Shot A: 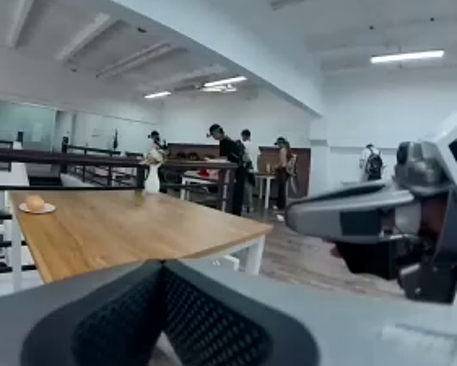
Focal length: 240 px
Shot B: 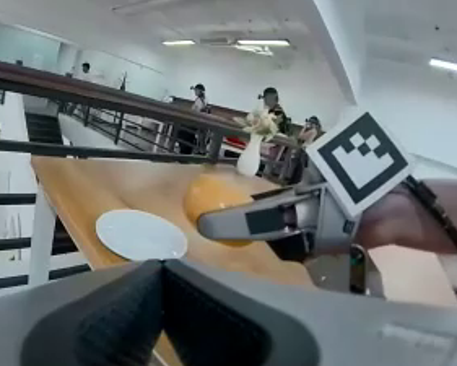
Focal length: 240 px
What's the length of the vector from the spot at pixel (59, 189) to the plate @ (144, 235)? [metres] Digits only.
0.21
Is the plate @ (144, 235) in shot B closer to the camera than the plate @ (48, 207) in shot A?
Yes
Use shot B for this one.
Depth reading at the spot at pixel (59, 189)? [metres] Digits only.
0.42
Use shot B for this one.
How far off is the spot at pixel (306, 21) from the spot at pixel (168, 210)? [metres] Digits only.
2.34
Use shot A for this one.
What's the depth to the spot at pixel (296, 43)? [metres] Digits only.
4.08
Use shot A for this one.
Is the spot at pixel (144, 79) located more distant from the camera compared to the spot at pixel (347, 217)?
Yes
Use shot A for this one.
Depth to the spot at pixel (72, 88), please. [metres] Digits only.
5.30
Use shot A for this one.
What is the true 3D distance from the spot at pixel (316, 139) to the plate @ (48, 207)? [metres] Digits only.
5.50
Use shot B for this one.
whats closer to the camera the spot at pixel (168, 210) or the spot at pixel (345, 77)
spot at pixel (168, 210)
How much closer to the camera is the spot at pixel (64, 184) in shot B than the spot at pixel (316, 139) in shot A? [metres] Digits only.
5.08
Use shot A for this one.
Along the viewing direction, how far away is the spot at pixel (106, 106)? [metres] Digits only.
5.82
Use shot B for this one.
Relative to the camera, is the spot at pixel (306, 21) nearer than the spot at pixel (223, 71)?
Yes
